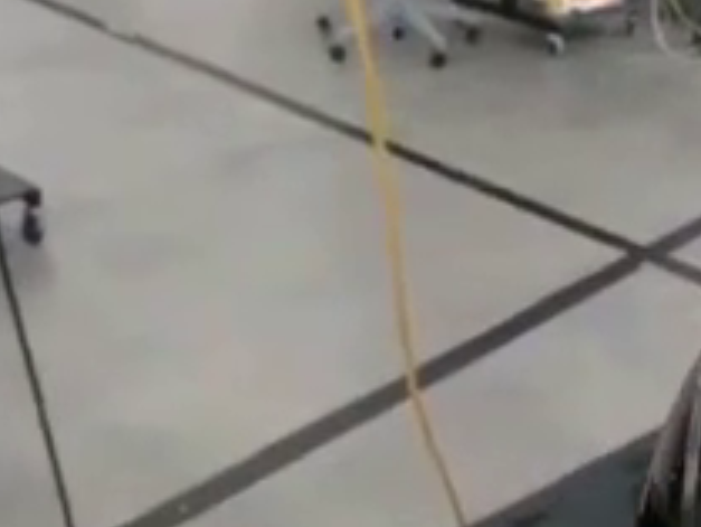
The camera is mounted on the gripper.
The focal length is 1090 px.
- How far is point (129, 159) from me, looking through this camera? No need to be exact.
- Approx. 347 cm
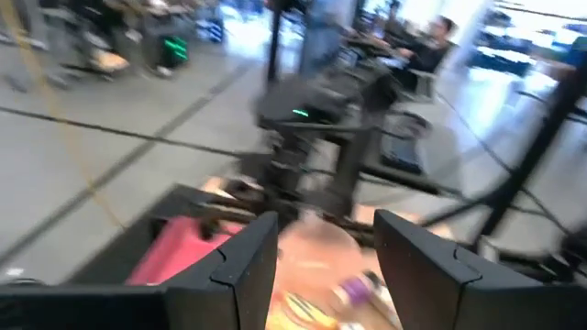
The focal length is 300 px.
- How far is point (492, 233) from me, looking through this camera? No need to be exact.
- Approx. 70 cm
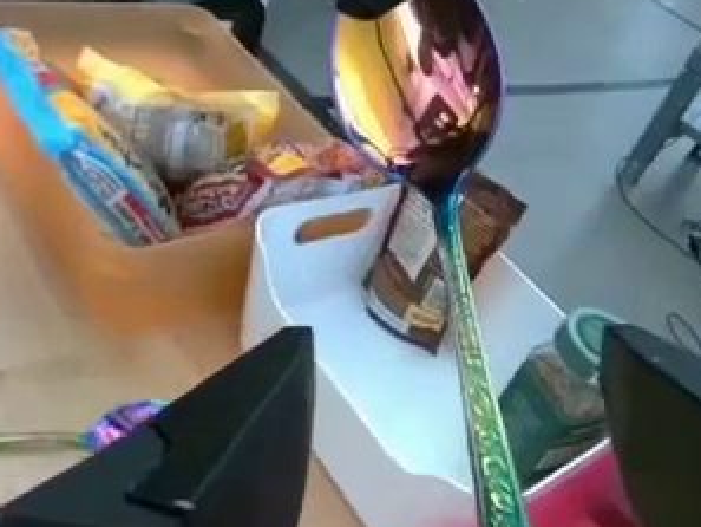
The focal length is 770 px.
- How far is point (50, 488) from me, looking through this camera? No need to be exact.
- Approx. 6 cm
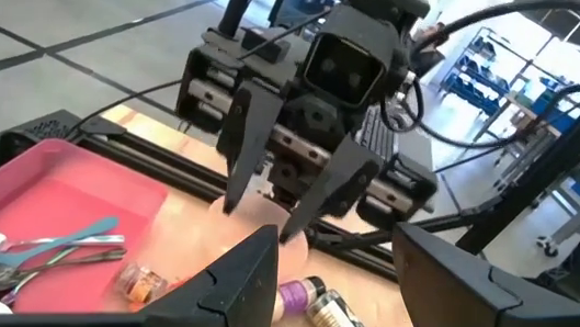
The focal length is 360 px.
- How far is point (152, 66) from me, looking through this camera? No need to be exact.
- Approx. 288 cm
